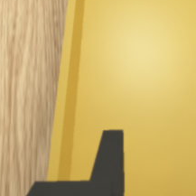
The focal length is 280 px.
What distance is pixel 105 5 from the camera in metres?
0.221

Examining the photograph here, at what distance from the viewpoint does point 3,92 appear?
0.690 feet

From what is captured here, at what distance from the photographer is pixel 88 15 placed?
21.9cm

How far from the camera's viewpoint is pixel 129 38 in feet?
0.666

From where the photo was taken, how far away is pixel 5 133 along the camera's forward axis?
197 millimetres
